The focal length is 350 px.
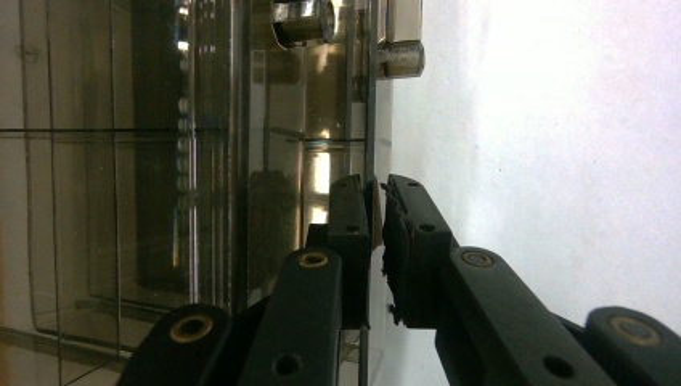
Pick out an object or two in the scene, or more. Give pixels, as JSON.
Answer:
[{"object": "smoky see-through drawer box", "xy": [159, 161]}]

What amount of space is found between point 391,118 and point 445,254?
0.10m

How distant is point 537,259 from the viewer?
14.3cm

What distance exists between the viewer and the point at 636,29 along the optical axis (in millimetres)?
127

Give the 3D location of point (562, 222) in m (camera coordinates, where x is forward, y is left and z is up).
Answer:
(0.139, -0.089, -0.012)

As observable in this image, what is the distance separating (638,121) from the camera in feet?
0.42

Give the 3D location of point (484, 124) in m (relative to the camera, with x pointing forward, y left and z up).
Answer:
(0.145, -0.060, 0.029)

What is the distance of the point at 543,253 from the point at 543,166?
0.04 metres

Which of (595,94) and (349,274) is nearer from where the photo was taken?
(349,274)

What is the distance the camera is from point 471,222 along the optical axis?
14.9 cm

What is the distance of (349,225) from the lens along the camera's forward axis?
0.08 meters

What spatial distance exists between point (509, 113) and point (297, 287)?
0.12 metres

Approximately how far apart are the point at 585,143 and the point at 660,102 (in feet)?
0.09

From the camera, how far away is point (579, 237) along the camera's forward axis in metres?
0.14

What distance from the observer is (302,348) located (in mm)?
50

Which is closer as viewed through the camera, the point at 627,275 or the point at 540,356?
the point at 540,356

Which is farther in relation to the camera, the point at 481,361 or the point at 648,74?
the point at 648,74

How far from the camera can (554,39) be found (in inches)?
5.30
